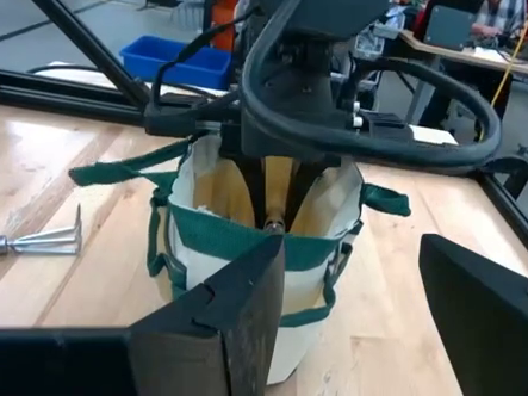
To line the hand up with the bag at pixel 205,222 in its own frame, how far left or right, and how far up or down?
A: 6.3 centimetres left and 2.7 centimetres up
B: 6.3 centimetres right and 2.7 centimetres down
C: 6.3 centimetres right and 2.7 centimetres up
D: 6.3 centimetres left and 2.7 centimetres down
D
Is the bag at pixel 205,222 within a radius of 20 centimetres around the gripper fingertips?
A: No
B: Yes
B
